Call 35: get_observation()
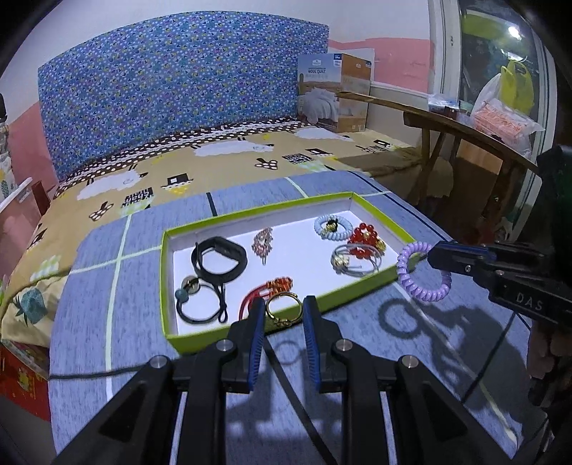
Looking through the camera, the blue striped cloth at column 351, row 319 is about 192 millimeters away.
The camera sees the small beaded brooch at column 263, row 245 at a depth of 266 millimeters.
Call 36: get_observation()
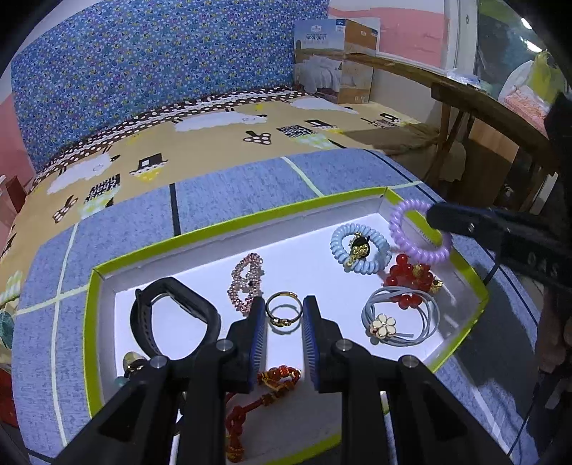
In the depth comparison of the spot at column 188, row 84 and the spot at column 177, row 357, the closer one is the spot at column 177, row 357.
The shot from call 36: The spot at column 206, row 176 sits 259 millimeters from the camera.
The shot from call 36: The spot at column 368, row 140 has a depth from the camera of 564 millimeters.
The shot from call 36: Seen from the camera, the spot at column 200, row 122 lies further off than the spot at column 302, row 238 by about 501 millimeters.
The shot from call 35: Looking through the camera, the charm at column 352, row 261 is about 250 millimeters away.
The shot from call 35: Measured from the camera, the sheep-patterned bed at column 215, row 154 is 811 millimeters away.
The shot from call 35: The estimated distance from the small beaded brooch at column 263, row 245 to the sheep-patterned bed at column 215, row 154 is 706 millimeters.
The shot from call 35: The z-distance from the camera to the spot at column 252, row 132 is 1111 millimeters.
